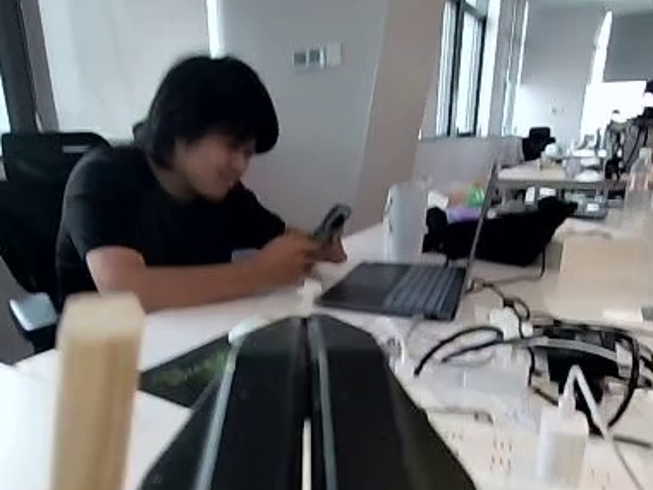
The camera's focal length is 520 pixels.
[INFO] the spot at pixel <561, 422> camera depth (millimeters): 381
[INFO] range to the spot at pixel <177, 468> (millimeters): 61
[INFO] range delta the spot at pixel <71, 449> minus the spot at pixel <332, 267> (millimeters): -1024
